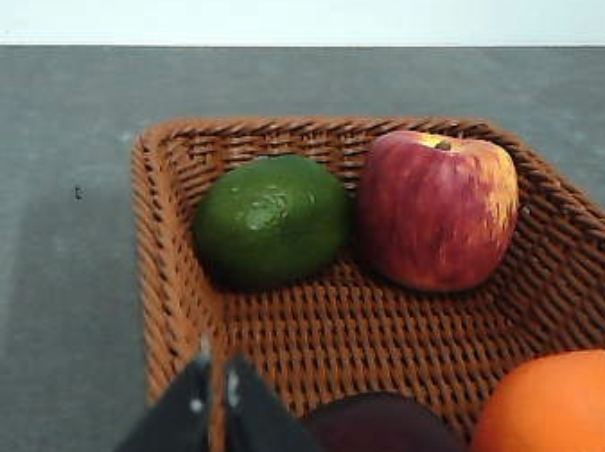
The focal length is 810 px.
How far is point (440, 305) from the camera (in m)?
0.371
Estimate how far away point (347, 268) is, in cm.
39.4
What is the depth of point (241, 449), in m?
0.097
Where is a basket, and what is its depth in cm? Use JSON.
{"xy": [578, 286], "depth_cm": 33.5}
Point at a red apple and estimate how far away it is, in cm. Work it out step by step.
Position in the image: (438, 198)
Edges: (357, 202), (514, 223)
Apparent span = √((514 − 357)² + (223 − 202)²) = 158 px
Real span ≈ 6.7 cm
Distance = focal length × real span / apparent span = 810 × 6.7 / 158 = 34.3 cm
